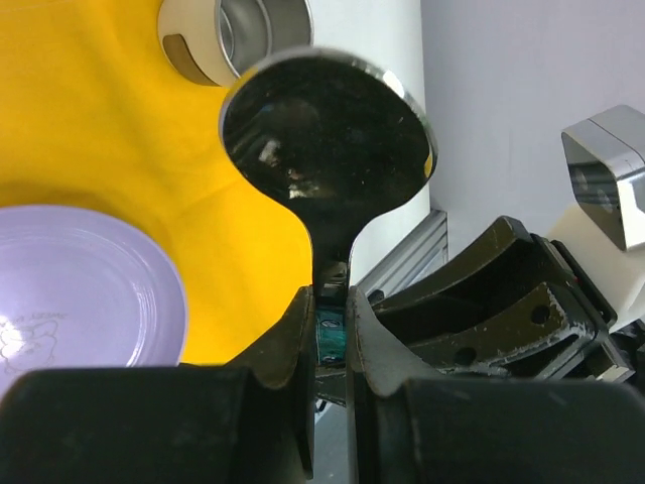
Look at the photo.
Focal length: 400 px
### Of the spoon located at (328,131) and the spot at (372,451), which has the smaller depth?
a: the spoon located at (328,131)
b: the spot at (372,451)
b: the spot at (372,451)

### Of the spot at (607,23) and the spot at (342,139), which has the smaller depth?
a: the spot at (607,23)
b: the spot at (342,139)
b: the spot at (342,139)

### Of the spot at (255,246) and the spot at (541,239), which has the smaller depth?
a: the spot at (255,246)
b: the spot at (541,239)
b: the spot at (541,239)

### Of the spot at (273,134) and the spot at (293,249), which has the smaller depth?
a: the spot at (273,134)
b: the spot at (293,249)
a: the spot at (273,134)

### Roughly how far is the spoon located at (328,131) from the spot at (541,239) in the actual scene?
a: 12.7 cm
b: 24.1 cm
a: 12.7 cm

### Judging from the image, how far is the spot at (273,134) from the spot at (372,451)?
a: 1.6 cm
b: 3.5 cm
c: 7.6 cm
c: 7.6 cm

